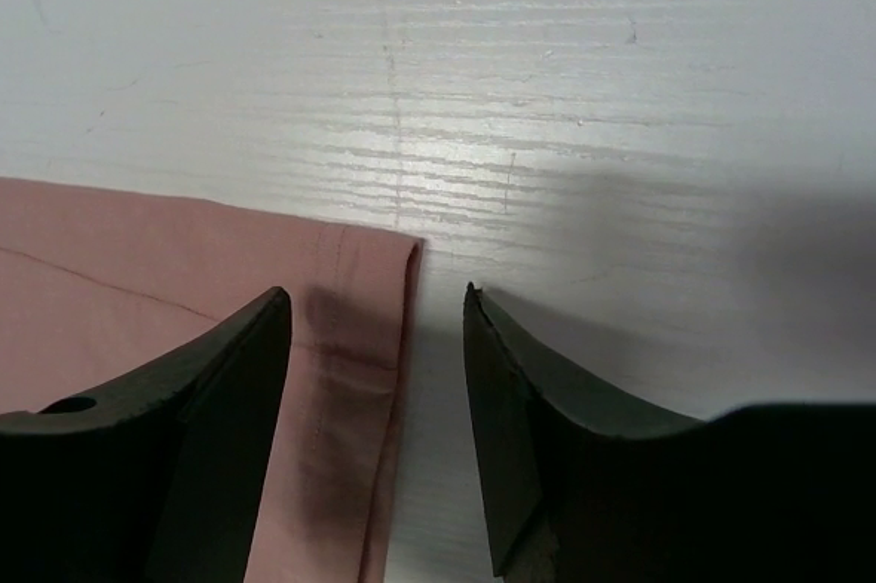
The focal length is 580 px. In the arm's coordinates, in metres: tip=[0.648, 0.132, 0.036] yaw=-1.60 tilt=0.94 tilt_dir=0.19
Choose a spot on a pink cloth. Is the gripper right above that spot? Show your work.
Pink cloth: at (60, 287)
Going straight down, the gripper lands at: (391, 296)
Gap right in the picture ≈ -0.114 m
Gap up in the picture ≈ -0.001 m
Picture right, in the arm's axes = (cos(yaw), sin(yaw)) = (cos(-1.60), sin(-1.60)) = (-0.029, -1.000)
Picture up, in the arm's axes = (-sin(yaw), cos(yaw)) = (1.000, -0.029)
Move = gap right * picture right + gap up * picture up = -0.114 * (-0.029, -1.000) + (-0.001) * (1.000, -0.029) = (0.002, 0.114) m
Target = tip + move = (0.648, 0.132) + (0.002, 0.114) = (0.650, 0.246) m
Distance to move = sqrt(0.002^2 + 0.114^2) = 0.114 m
Lined up (within 0.02 m)? 0.114 >= 0.02, so no
